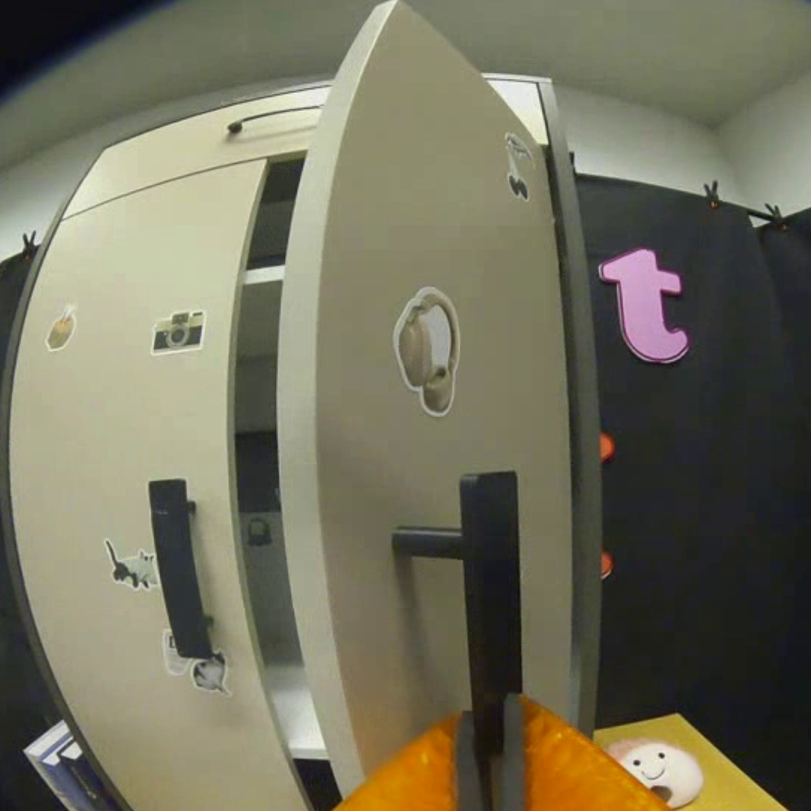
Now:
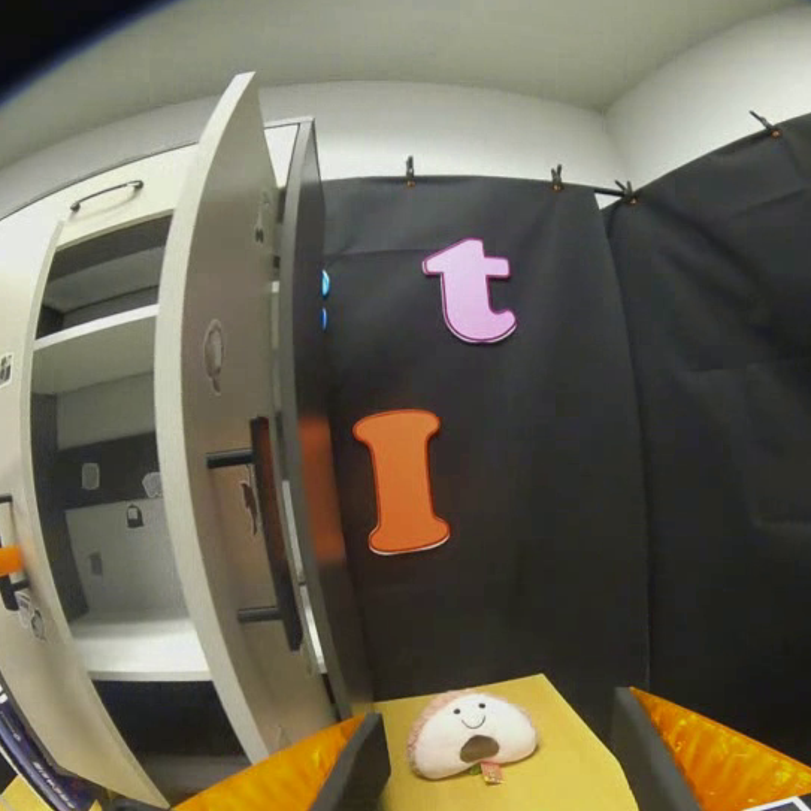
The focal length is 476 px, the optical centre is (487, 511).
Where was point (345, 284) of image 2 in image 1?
hidden
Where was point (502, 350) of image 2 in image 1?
[674, 372]
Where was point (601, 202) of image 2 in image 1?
[754, 225]
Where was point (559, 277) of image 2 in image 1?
[724, 299]
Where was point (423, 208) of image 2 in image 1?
[591, 210]
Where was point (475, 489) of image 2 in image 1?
[644, 519]
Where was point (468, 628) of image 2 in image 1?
[617, 666]
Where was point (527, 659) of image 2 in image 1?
[667, 698]
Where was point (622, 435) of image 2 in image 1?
[779, 470]
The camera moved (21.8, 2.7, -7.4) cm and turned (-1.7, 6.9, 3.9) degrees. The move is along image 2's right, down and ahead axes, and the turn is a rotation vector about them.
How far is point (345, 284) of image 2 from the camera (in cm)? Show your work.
In image 1: hidden, so can't triangulate
Estimated depth ≈ 84.0 cm
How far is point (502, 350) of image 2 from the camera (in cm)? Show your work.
In image 1: (674, 372)
Lens distortion: too large to triangulate
Estimated depth ≈ 96.3 cm
